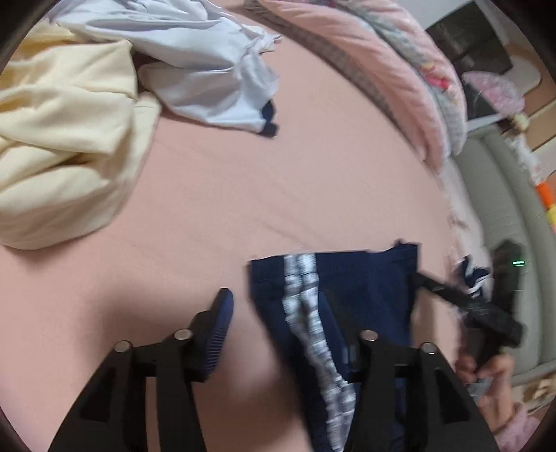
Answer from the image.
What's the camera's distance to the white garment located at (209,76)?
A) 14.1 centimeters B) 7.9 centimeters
A
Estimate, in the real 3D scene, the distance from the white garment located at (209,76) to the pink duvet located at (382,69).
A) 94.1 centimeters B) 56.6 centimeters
B
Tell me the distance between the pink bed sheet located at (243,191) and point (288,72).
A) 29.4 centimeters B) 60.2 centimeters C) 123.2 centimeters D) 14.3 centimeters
A
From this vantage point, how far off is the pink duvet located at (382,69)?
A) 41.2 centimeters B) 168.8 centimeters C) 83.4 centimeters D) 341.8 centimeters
A
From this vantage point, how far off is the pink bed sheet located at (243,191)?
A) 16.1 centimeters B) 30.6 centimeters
A
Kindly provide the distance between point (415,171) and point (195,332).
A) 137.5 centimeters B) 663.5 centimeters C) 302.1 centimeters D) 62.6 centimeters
D
